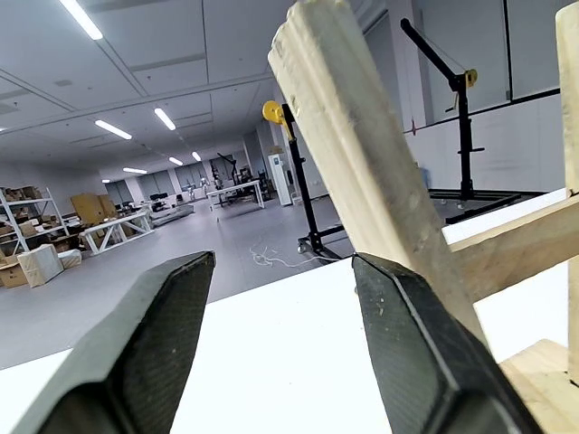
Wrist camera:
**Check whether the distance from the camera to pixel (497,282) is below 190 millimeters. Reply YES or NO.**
YES.

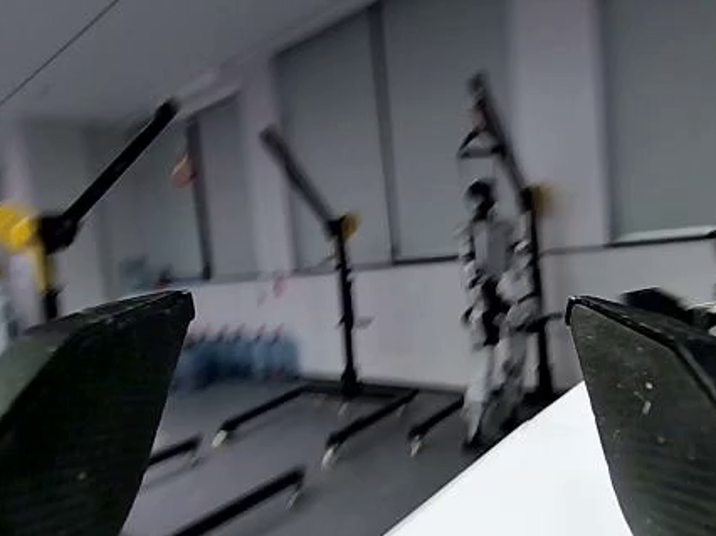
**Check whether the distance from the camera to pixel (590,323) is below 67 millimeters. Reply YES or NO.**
NO.

